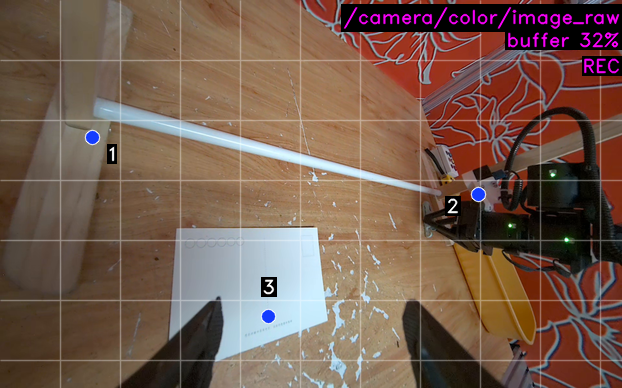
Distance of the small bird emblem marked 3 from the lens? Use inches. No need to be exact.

About 8 inches

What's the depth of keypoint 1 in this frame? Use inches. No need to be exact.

About 6 inches

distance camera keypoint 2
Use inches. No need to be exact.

About 17 inches

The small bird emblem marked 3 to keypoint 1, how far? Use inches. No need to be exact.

About 7 inches

